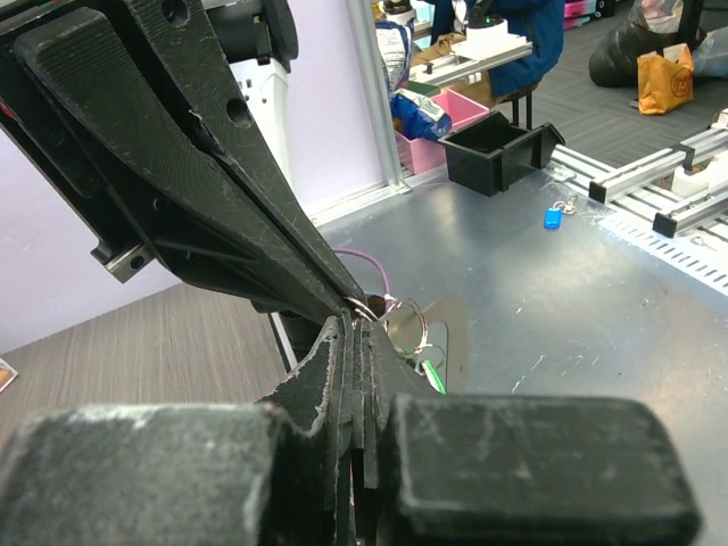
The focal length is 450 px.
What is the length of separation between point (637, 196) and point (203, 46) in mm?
692

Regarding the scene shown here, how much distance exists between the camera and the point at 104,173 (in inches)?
5.44

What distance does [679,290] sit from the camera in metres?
0.50

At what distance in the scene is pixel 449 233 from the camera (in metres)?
0.68

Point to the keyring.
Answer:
[406, 325]

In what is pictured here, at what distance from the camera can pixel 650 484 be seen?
31 millimetres

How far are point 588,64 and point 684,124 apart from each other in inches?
40.99

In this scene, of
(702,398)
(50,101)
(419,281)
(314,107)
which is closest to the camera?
(50,101)

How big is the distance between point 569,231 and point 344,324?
579 mm

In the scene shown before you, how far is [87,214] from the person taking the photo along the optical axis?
15.6 centimetres

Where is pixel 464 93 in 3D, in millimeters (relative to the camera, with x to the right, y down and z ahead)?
(290, -530, 1296)

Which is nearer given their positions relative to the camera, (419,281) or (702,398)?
(702,398)

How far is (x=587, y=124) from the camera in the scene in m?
2.62

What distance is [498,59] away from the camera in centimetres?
123.5

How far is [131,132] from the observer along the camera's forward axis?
4.90 inches

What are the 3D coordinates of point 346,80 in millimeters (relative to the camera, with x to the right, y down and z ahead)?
(-31, -318, 724)

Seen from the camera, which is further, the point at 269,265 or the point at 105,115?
the point at 269,265

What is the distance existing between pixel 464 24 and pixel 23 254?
1.28m
